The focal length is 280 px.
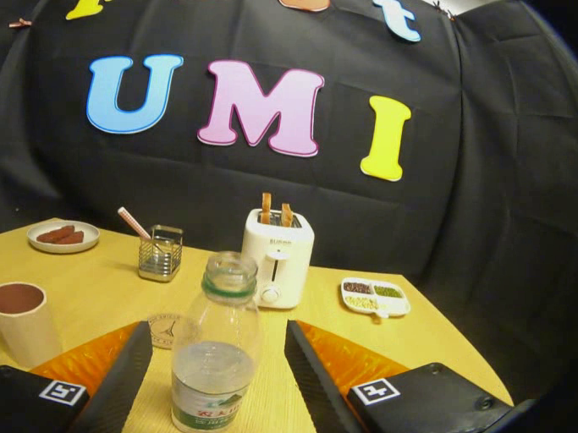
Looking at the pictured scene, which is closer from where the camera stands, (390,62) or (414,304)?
(414,304)

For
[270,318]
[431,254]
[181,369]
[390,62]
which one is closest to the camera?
[181,369]

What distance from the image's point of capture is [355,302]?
52.4 cm

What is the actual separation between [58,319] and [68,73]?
963 mm

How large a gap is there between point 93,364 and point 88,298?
1.266 feet

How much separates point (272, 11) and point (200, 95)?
17.69 inches

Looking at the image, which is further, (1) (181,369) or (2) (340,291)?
(2) (340,291)

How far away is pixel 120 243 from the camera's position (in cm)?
63.2

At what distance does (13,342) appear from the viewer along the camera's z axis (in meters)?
0.150

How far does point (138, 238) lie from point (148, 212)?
0.108 metres

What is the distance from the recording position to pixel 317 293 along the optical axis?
0.579 meters

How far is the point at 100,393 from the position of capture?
0.189 feet

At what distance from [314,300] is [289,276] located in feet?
0.366

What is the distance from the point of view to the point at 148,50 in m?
0.659

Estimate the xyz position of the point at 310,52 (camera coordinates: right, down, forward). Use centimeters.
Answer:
(10.1, -58.0, 72.9)

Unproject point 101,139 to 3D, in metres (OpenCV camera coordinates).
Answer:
(-0.577, -0.285, 0.697)

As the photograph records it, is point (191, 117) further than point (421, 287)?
No

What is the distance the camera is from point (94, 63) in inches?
25.00

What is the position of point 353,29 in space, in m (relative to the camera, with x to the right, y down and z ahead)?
(0.275, -0.723, 0.729)

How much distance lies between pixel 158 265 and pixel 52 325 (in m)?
0.285

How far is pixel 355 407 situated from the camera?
0.067m

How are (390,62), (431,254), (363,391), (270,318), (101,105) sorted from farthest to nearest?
1. (431,254)
2. (390,62)
3. (101,105)
4. (270,318)
5. (363,391)

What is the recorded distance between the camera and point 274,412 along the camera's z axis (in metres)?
0.230
